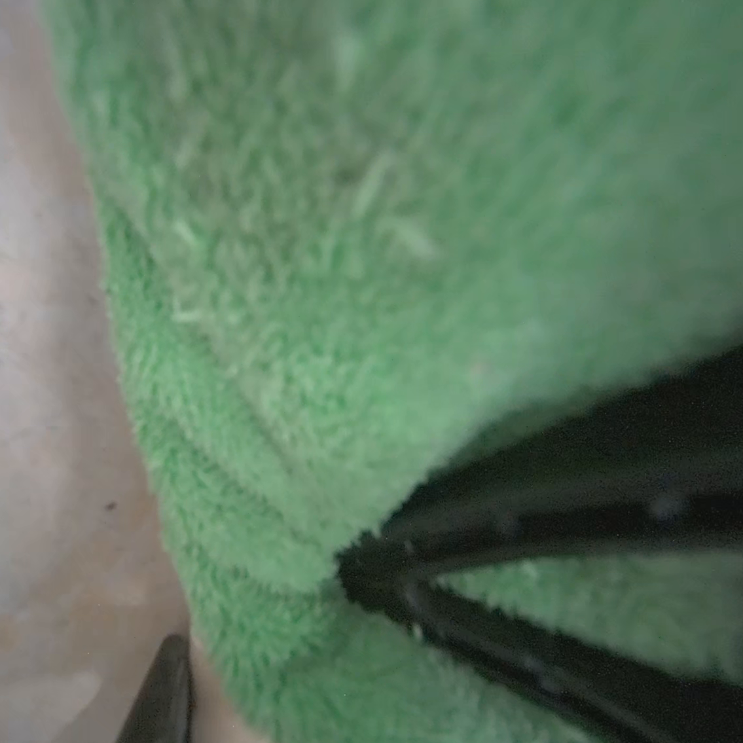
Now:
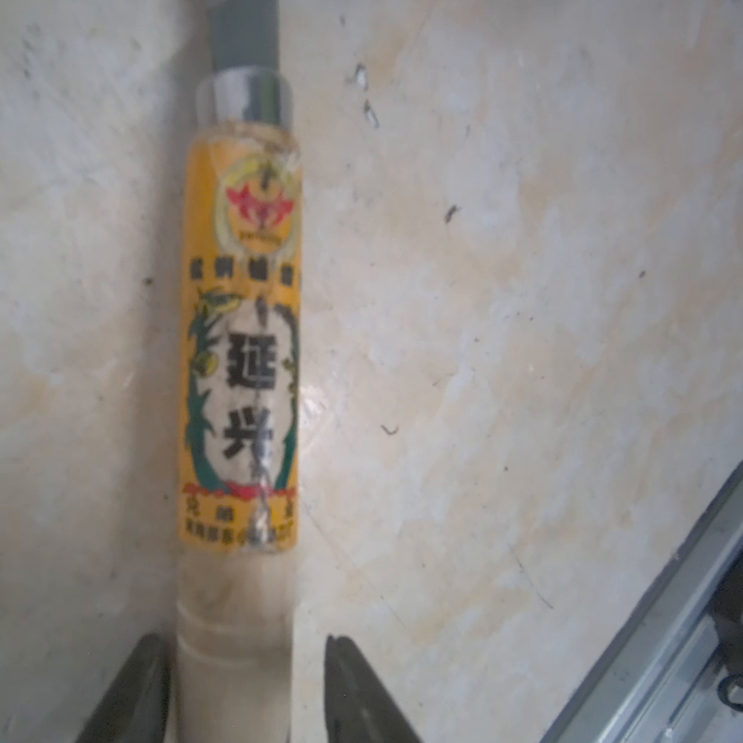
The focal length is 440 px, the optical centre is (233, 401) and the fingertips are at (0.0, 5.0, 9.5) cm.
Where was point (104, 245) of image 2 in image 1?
[67, 482]
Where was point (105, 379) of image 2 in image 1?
[68, 607]
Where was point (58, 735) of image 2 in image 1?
out of view
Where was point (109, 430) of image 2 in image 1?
[75, 651]
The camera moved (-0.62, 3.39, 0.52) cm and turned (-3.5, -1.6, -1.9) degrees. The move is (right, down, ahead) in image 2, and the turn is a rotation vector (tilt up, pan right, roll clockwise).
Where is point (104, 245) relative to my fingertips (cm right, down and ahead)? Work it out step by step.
In image 1: (67, 482)
Lens distortion: small
Without the rotation = (67, 482) rotated by (3.5, 1.6, 1.9) degrees = (80, 449)
Parallax in y = 449 - 245 = 204 px
Pixels from centre = 449 - 401 = 48 px
Depth = (focal length * move down - pixels from centre * move ahead) / parallax = (440 * 3.39 - 48 * 0.52) / 204 = (1491.6 - 24.96) / 204 = 1466.64 / 204 = 7.2 cm
Right of the camera = (x - centre x) * depth / focal length = (104 - 233) * 7.2 / 440 = -2.1 cm
Down from the camera = (y - centre y) * depth / focal length = (245 - 401) * 7.2 / 440 = -2.6 cm
From the fingertips = (right, down, depth) - fingertips = (-2.1, -2.6, 7.2) - (0.0, 5.0, 9.5) = (-2.1, -7.6, -2.3) cm
Is that point where the fingertips would close? no
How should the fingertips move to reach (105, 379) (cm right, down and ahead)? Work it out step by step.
In image 1: (68, 607)
Lens distortion: small
Without the rotation = (68, 607) rotated by (3.5, 1.6, 1.9) degrees = (80, 568)
Parallax in y = 568 - 379 = 189 px
Pixels from centre = 568 - 401 = 167 px
Depth = (focal length * move down - pixels from centre * move ahead) / parallax = (440 * 3.39 - 167 * 0.52) / 189 = (1491.6 - 86.84) / 189 = 1404.76 / 189 = 7.4 cm
Right of the camera = (x - centre x) * depth / focal length = (105 - 233) * 7.4 / 440 = -2.2 cm
Down from the camera = (y - centre y) * depth / focal length = (379 - 401) * 7.4 / 440 = -0.4 cm
From the fingertips = (right, down, depth) - fingertips = (-2.2, -0.4, 7.4) - (0.0, 5.0, 9.5) = (-2.2, -5.4, -2.1) cm
Is that point where the fingertips would close? no
